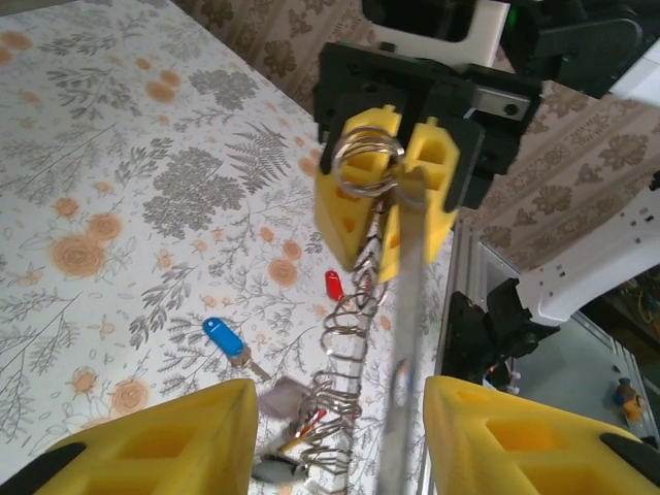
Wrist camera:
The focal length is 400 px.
The spot at (x=157, y=311) to the spot at (x=310, y=70), how far? (Unit: cm) Roughly is fine. Format: JSON
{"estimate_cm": 54}
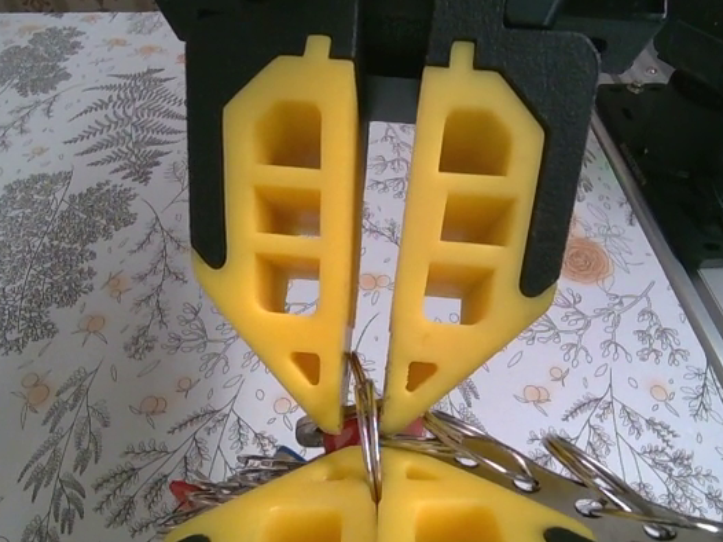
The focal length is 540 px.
The spot at (x=608, y=304) to the spot at (x=414, y=484), how far? (Unit: cm) Roughly is fine. Format: JSON
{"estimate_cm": 29}
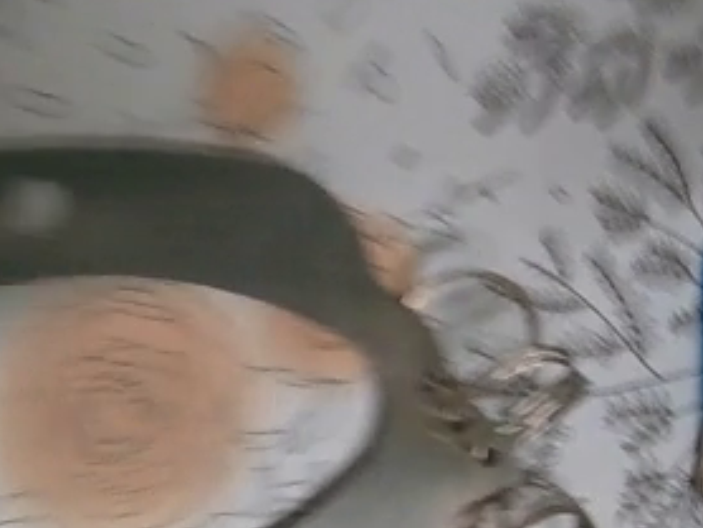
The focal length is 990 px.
The spot at (x=294, y=488) to the spot at (x=238, y=314), how far? (Unit: cm) Roughly is fine. Format: JSON
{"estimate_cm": 3}
